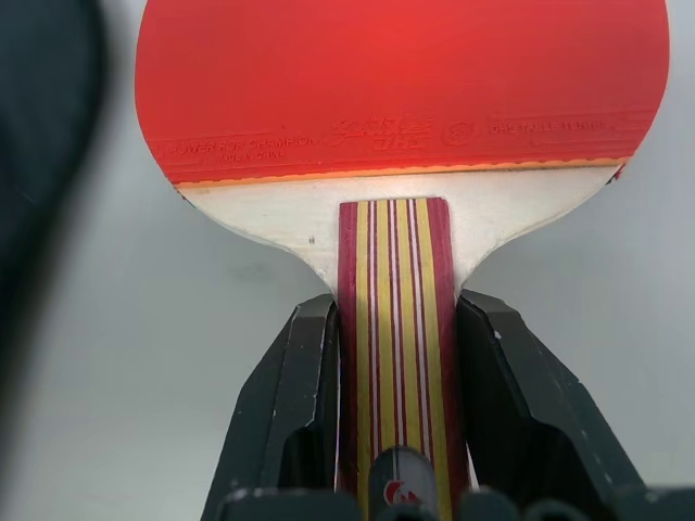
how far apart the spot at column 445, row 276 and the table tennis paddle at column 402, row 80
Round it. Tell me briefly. Roughly 0.05 m.
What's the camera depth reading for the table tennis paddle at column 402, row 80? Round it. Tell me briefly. Roughly 0.10 m.
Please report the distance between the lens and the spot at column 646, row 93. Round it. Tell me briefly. Somewhere near 0.10 m.
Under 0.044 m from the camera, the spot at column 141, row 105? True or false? False
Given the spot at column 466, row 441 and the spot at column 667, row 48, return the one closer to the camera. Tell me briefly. Should be the spot at column 466, row 441.
